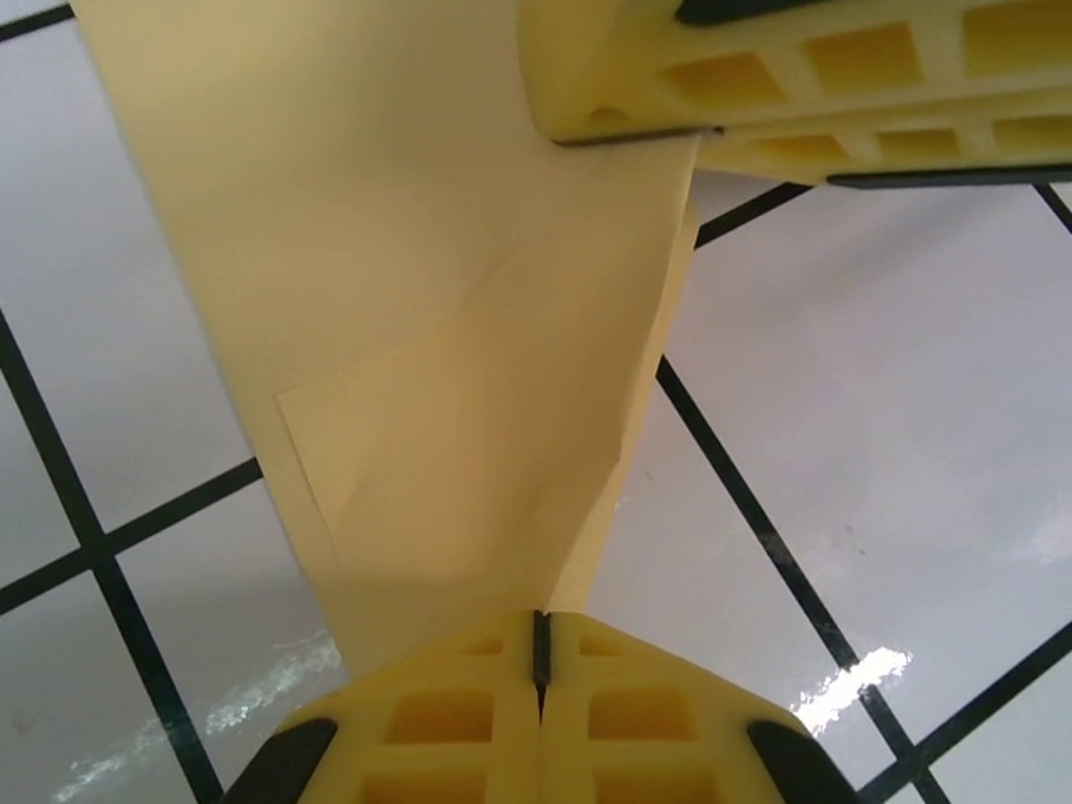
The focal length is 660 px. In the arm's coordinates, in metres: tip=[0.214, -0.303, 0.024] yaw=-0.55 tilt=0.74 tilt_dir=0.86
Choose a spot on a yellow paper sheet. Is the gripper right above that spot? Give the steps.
Yellow paper sheet: pixel (432, 288)
Where the gripper would land: (526, 637)
Offset right in the image ≈ -0.018 m
Offset up in the image ≈ 0.062 m
Image right, in the arm's axes = (cos(yaw), sin(yaw)) = (cos(-0.55), sin(-0.55)) = (0.853, -0.523)
Image up, in the arm's axes = (-sin(yaw), cos(yaw)) = (0.523, 0.853)
Move = offset right * image right + offset up * image up = -0.018 * (0.853, -0.523) + 0.062 * (0.523, 0.853) = (0.017, 0.062) m
New position = tip + move = (0.214, -0.303) + (0.017, 0.062) = (0.231, -0.241) m
Distance to move = sqrt(0.017^2 + 0.062^2) = 0.064 m
Lined up (within 0.02 m)? 0.064 >= 0.02, so no
